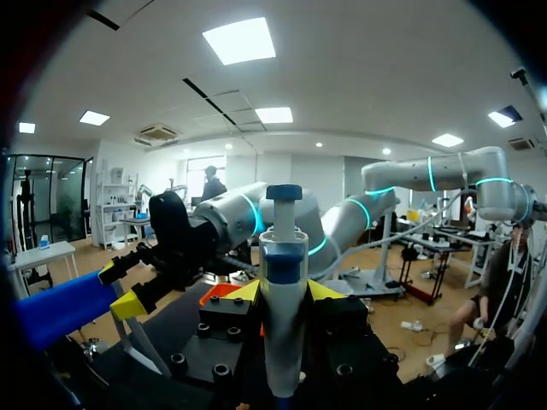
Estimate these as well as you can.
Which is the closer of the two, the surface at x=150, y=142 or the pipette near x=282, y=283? pipette near x=282, y=283
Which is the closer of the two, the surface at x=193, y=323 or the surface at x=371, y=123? surface at x=193, y=323
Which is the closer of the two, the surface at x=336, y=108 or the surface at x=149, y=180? surface at x=336, y=108
